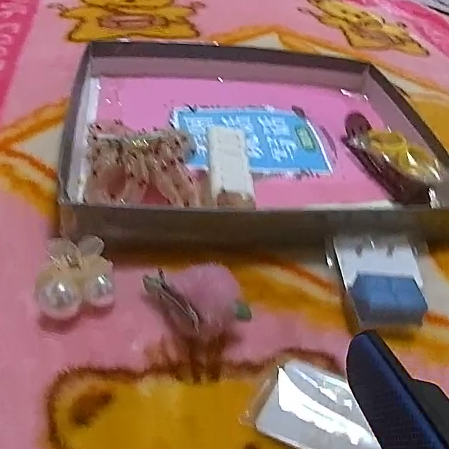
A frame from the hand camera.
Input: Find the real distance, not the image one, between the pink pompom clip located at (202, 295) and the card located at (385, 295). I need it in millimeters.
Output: Around 106 mm.
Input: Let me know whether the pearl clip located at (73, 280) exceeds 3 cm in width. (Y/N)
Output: Y.
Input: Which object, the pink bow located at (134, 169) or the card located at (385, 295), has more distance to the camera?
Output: The pink bow.
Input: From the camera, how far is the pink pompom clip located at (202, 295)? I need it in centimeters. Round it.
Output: Around 21 cm.
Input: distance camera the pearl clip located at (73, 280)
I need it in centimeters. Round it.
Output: Around 23 cm.
